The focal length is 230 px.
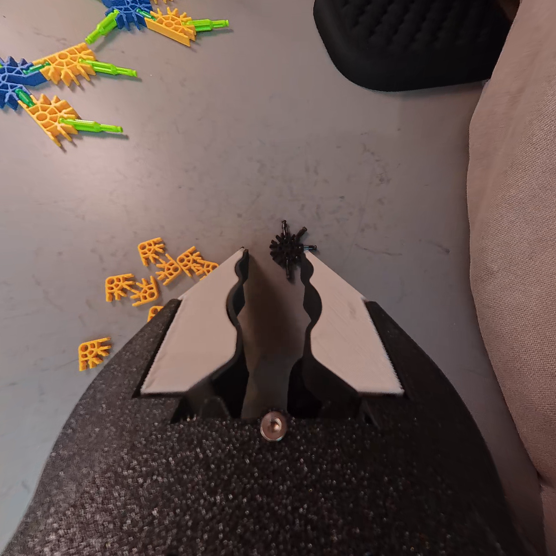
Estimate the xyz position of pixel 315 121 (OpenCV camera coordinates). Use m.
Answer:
(0.030, -0.126, 0.188)

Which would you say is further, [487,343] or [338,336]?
[487,343]

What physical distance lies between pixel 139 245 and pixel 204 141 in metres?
0.091

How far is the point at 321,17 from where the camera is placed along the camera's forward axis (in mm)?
202

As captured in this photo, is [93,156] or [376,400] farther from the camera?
[93,156]

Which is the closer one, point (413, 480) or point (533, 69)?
point (413, 480)

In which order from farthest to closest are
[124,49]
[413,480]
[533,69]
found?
[124,49] > [533,69] > [413,480]

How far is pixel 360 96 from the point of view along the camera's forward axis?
200 millimetres

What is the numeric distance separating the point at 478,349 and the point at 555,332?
0.153ft

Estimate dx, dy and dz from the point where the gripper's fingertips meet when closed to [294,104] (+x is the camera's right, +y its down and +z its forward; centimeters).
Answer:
(1.4, -12.7, 3.7)

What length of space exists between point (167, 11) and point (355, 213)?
0.724ft

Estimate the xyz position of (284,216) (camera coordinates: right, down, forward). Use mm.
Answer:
(5, -44, 166)

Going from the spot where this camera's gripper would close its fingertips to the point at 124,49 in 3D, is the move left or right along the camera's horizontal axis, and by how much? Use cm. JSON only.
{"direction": "left", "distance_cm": 11.8}

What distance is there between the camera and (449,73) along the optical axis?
0.205 m

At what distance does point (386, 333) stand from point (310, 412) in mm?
85

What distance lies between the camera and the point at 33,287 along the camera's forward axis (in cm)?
13.4

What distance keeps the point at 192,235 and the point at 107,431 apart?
0.392ft

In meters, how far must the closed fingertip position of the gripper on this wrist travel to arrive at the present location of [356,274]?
0.056

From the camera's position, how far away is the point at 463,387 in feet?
0.500

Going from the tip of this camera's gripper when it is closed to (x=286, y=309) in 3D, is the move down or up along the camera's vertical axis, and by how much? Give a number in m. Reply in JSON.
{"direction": "down", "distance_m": 0.035}

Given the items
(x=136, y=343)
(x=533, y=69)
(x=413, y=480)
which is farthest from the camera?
(x=533, y=69)

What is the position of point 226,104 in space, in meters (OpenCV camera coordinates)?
(-0.040, -0.134, 0.181)

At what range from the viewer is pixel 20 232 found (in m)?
0.140

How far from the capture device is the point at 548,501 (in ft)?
0.451

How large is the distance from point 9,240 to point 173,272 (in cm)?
9.7

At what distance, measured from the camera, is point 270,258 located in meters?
0.157

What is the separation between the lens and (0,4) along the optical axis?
17.5 centimetres
